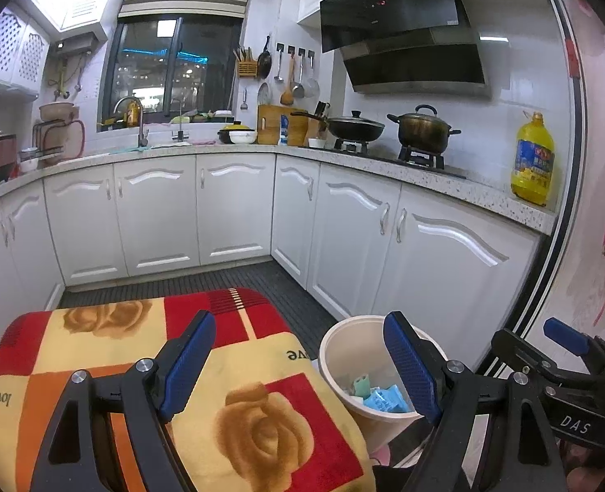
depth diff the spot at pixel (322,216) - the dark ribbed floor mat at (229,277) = -35.0 centimetres
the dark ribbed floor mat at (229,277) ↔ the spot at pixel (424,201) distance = 116.1 centimetres
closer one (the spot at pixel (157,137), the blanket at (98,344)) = The blanket at (98,344)
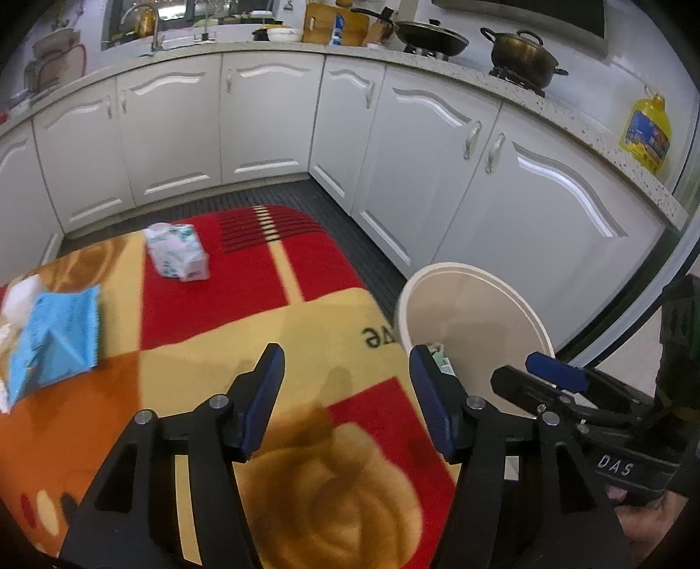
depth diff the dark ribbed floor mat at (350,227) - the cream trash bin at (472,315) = 70.6 centimetres
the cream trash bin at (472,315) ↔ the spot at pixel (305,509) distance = 41.7 centimetres
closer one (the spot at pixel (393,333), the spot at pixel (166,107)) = The spot at pixel (393,333)
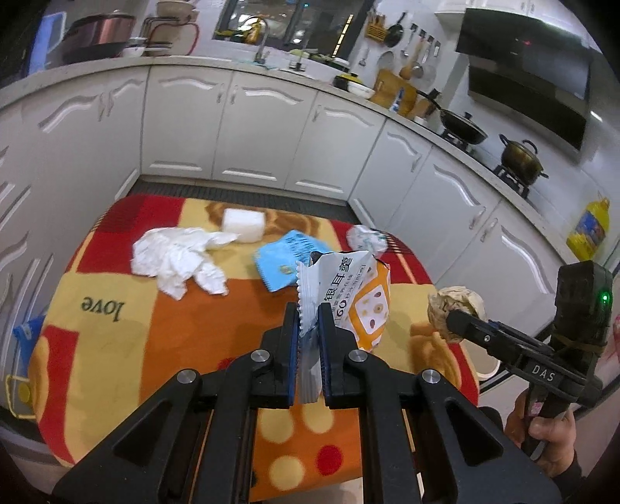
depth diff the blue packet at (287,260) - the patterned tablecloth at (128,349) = 11.1 centimetres
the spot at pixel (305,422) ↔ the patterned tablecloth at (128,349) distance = 18.1 centimetres
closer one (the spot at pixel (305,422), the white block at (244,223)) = The spot at pixel (305,422)
